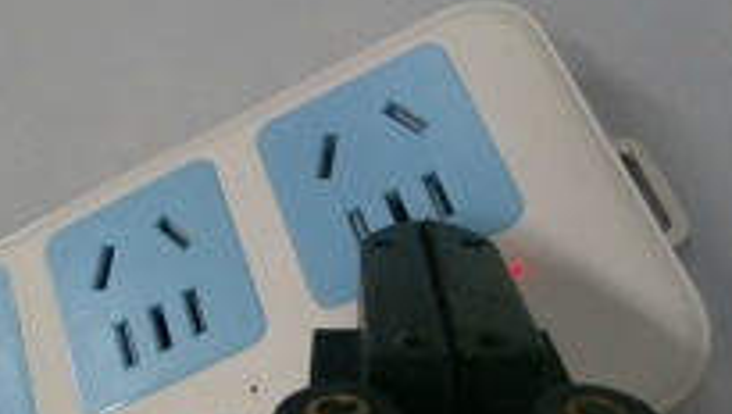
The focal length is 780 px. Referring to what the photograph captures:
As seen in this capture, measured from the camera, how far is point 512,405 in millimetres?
71

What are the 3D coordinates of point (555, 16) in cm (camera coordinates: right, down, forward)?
(3.6, -3.7, 15.2)

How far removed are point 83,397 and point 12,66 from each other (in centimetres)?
10.5

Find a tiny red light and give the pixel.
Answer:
[515,269]

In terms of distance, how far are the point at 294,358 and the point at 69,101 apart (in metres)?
0.10

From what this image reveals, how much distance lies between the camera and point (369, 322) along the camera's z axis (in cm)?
7.7

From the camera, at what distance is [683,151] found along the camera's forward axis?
137mm

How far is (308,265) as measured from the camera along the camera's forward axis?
4.58 inches

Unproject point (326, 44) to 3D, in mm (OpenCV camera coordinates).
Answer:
(-8, -34, 165)

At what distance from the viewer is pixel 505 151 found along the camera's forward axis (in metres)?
0.11

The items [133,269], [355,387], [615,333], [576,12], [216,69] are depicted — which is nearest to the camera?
[355,387]

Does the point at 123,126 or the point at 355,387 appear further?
the point at 123,126

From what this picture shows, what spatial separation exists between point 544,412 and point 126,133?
0.13 m

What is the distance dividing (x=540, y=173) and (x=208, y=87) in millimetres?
86

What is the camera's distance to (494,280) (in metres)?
0.08

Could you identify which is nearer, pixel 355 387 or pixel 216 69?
pixel 355 387

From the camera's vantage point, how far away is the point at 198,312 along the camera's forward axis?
0.392ft

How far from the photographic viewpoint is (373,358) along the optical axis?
0.07 meters
